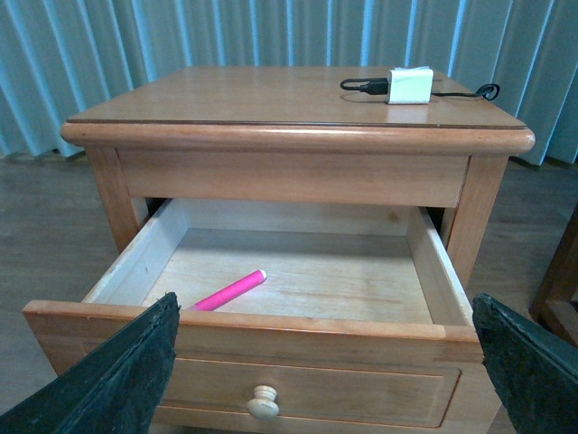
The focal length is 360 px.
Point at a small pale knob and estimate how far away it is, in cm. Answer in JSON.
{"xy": [262, 407], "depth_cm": 27.1}
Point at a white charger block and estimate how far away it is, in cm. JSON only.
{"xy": [410, 85], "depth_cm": 40.8}
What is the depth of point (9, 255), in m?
1.02
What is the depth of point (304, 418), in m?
0.30
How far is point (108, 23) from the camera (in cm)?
135.4
